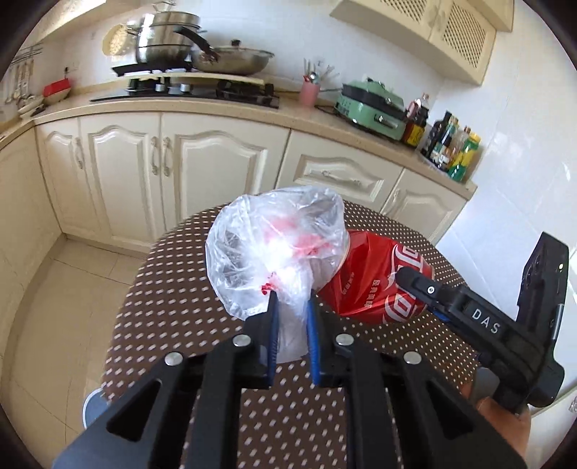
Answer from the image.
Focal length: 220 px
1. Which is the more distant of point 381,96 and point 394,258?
point 381,96
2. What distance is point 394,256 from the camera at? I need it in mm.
178 mm
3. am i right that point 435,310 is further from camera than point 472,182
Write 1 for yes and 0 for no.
0
